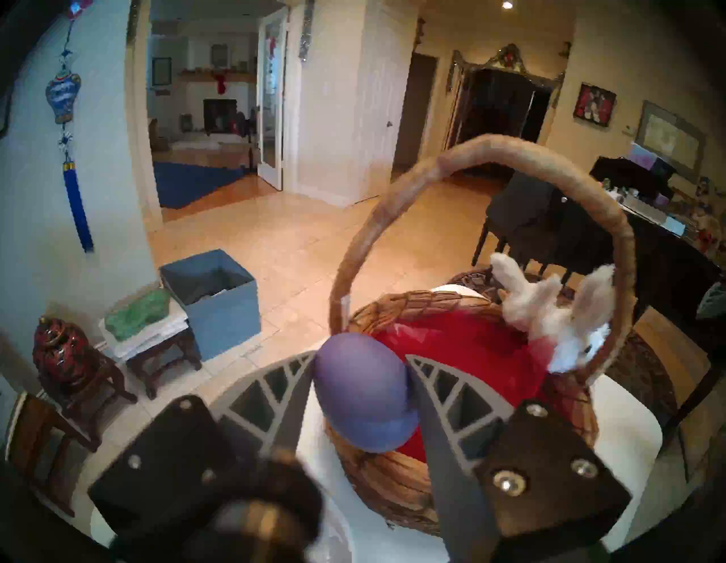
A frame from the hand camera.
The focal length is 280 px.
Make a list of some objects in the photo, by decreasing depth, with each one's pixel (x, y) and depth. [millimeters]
1. framed picture: [161, 74]; 4160 mm
2. framed picture: [219, 52]; 3937 mm
3. black chair: [245, 127]; 3783 mm
4. blue rug: [178, 185]; 3093 mm
5. framed picture: [594, 105]; 1932 mm
6. blue fabric storage bin: [218, 296]; 1110 mm
7. small dark wooden stool: [184, 340]; 1056 mm
8. white plush bunny: [576, 333]; 209 mm
9. wicker basket: [396, 485]; 144 mm

